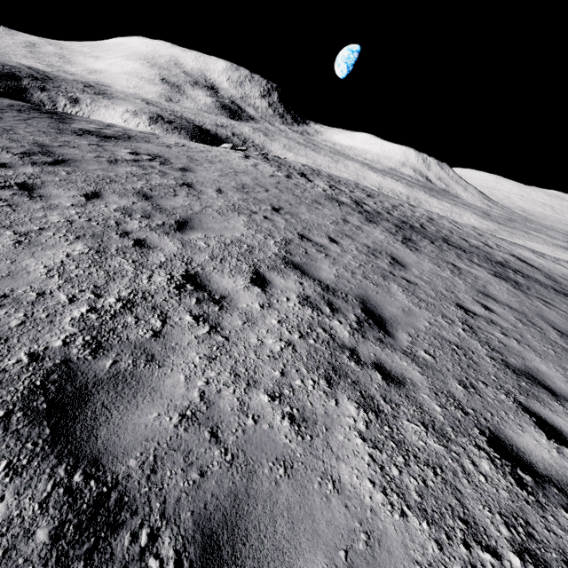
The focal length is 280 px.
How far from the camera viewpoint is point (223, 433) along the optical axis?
2174 mm

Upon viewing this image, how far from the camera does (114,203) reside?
19.0 ft

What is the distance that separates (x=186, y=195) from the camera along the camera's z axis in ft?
25.5

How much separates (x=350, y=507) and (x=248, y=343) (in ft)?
5.64

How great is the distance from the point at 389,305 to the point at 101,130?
14634mm

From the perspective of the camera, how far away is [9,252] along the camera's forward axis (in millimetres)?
3463

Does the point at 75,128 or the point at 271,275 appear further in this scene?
the point at 75,128

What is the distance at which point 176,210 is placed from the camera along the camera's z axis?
255 inches

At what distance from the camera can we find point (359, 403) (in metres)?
2.84

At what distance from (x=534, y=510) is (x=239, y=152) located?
23693mm

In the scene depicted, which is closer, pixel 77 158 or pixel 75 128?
pixel 77 158

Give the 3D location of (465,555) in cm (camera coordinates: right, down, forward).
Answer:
(121, 181, 190)

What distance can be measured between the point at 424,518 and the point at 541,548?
0.92m

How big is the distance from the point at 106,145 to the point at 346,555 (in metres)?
12.8

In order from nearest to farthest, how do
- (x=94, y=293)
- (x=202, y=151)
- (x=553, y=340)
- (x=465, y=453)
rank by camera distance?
(x=465, y=453) < (x=94, y=293) < (x=553, y=340) < (x=202, y=151)

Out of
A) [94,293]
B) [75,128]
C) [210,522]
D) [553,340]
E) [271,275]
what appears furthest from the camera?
[75,128]

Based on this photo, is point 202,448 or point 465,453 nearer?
point 202,448

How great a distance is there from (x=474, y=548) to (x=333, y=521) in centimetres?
103

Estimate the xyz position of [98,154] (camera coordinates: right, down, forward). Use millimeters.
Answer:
(-5747, -4010, 8820)

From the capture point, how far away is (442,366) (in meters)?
3.89

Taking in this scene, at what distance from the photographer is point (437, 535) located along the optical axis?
1961mm

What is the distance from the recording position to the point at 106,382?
7.43 ft

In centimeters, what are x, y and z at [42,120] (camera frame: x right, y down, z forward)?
(-926, -627, 1088)
